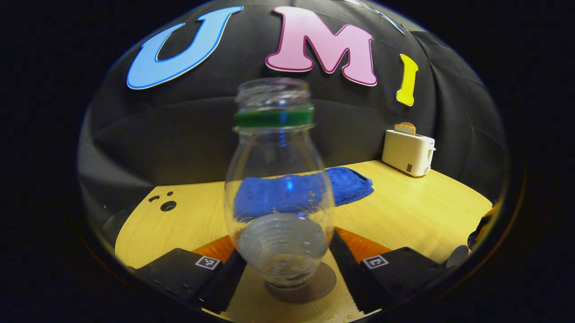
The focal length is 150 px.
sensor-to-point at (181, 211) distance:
19.5 cm
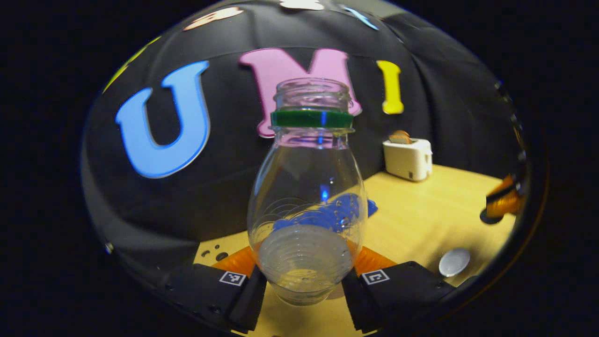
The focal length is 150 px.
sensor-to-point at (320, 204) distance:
6.8 cm
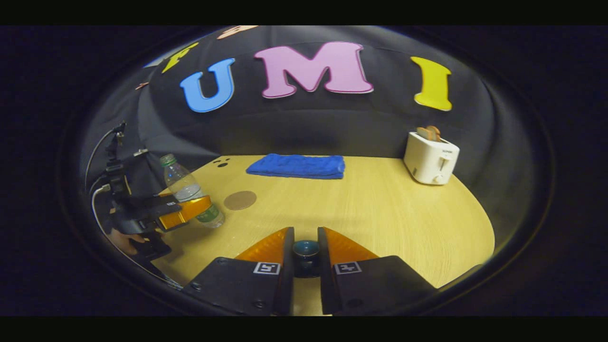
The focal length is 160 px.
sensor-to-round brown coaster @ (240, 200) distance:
40.6 cm
